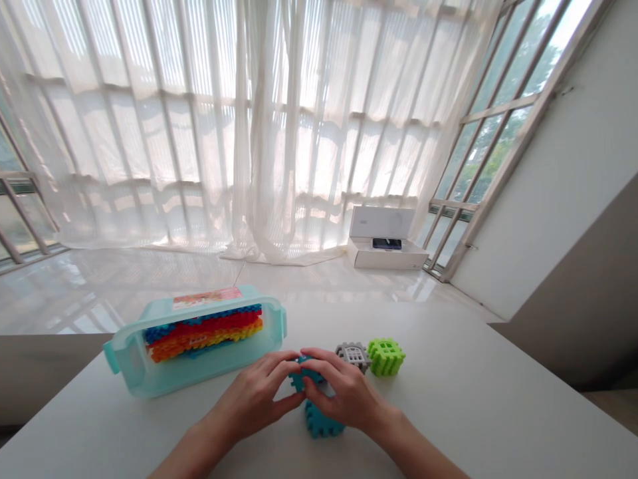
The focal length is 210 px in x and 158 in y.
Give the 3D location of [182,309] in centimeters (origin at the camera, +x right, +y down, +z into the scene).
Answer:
(-23.5, 15.9, 34.2)

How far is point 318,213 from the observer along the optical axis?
1.09 m

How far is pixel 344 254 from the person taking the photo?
121.8cm

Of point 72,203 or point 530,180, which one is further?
point 72,203

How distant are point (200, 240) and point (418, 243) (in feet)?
3.88

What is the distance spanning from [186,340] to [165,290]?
3.617 feet

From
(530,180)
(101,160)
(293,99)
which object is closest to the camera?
(530,180)

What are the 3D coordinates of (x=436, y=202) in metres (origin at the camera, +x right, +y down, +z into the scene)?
(0.576, -0.235, 1.064)

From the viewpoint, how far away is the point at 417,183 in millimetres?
1103

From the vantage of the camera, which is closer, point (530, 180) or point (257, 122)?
point (530, 180)

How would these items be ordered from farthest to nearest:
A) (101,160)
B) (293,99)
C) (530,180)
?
(101,160), (293,99), (530,180)

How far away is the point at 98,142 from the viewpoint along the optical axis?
80.8cm

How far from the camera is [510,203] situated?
73.9cm

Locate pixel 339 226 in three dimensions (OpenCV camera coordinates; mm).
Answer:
(109, -94, 1152)

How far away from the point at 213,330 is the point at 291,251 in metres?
0.76

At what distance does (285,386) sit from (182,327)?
22.4 centimetres

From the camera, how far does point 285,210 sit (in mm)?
955

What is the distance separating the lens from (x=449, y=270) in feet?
3.16

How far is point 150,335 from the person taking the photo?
0.34m

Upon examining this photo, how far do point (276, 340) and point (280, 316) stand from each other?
0.246 feet

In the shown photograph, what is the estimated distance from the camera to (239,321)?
41.9 centimetres

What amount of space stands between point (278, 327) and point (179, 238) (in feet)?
3.19

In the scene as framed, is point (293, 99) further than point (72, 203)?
No
